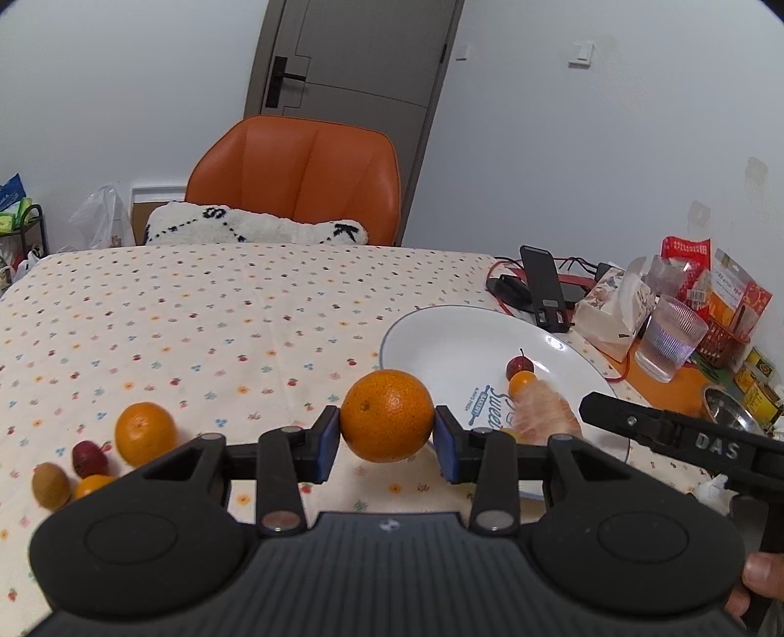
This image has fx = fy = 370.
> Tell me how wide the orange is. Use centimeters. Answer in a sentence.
The physical width of the orange comes out to 3.7 cm.
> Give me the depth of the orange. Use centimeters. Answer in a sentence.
Judging by eye, the orange is 13.5 cm from the camera.
